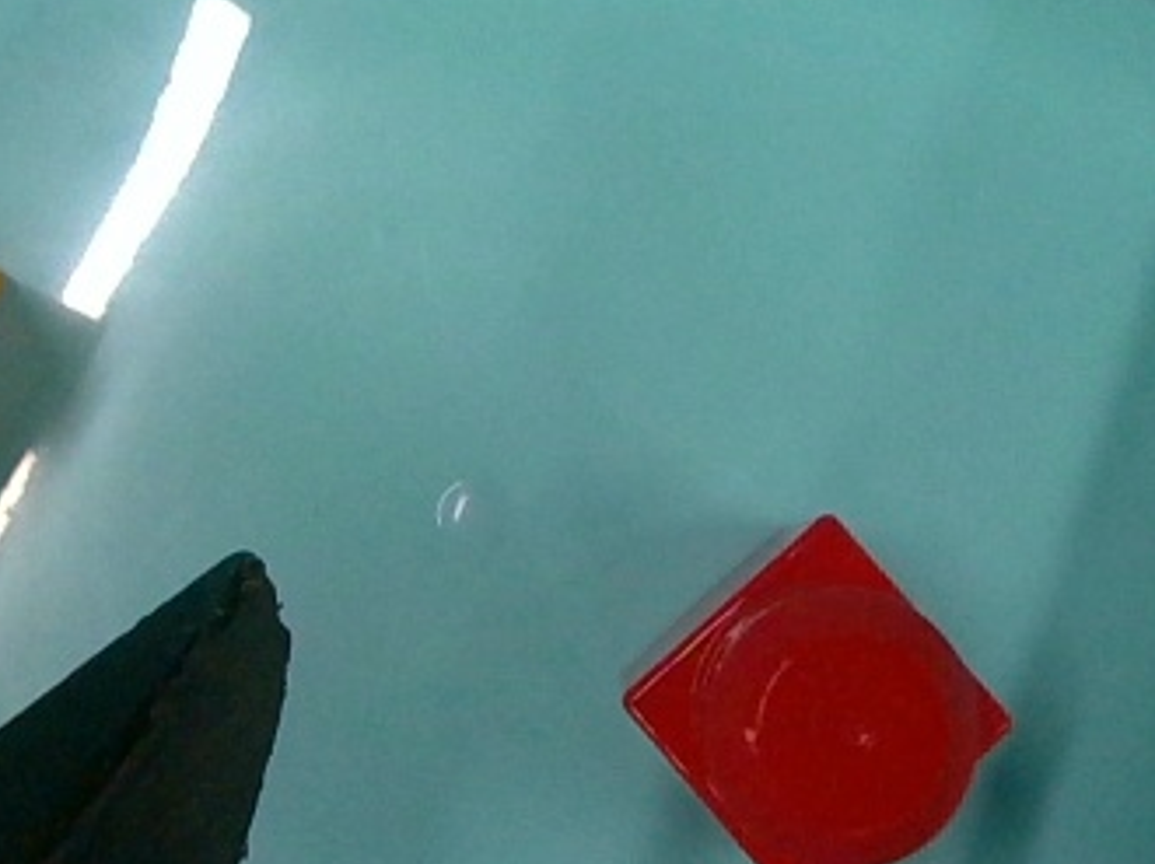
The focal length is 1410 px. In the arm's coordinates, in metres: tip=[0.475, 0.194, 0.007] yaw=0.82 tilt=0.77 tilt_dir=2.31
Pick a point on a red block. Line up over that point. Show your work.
Red block: at (817, 715)
Where the gripper would land: (789, 637)
Gap right in the image ≈ 0.003 m
Gap up in the image ≈ -0.006 m
Image right, in the arm's axes = (cos(yaw), sin(yaw)) = (cos(0.82), sin(0.82)) = (0.682, 0.731)
Image up, in the arm's axes = (-sin(yaw), cos(yaw)) = (-0.731, 0.682)
Move = gap right · image right + gap up · image up = 0.003 · (0.682, 0.731) + (-0.006) · (-0.731, 0.682) = (0.006, -0.002) m
New position = tip + move = (0.475, 0.194) + (0.006, -0.002) = (0.481, 0.192) m
Distance to move = √(0.006² + (-0.002)²) = 0.006 m
Already lined up (within 0.02 m)? 0.006 < 0.02, so yes
